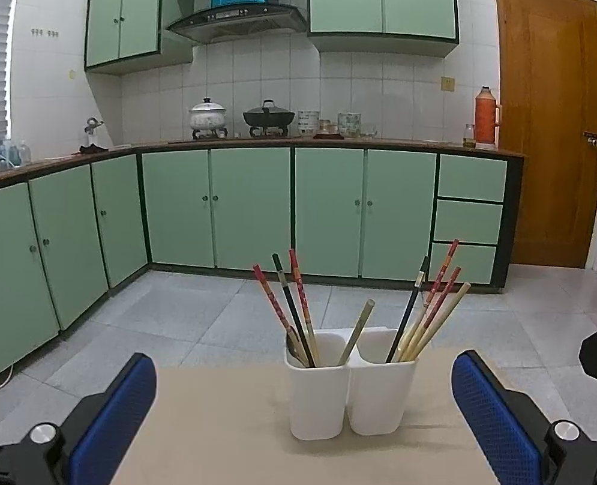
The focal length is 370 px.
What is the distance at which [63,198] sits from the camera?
4.601 feet

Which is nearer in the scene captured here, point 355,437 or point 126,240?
point 355,437

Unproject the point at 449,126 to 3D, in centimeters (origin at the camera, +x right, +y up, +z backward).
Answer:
(94.1, 73.1, -209.4)

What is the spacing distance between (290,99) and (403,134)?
2.455ft

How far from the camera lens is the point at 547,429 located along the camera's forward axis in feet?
0.227

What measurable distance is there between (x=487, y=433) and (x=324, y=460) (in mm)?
353

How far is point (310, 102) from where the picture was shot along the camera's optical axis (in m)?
2.219

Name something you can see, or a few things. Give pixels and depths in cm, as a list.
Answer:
- white two-compartment holder (350, 393): 39.3 cm

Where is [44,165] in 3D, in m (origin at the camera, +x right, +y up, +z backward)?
(-1.100, 0.338, -1.295)

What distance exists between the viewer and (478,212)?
1.717 m

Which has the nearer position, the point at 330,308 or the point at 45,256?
the point at 45,256

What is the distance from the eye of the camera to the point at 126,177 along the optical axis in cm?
190.0

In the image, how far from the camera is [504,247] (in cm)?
173.3

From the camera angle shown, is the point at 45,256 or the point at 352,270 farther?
the point at 352,270

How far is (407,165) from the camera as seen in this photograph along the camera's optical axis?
5.652ft

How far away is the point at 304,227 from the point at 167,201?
81.8 cm

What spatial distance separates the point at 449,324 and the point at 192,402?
1.416m

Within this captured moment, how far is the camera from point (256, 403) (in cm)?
47.1
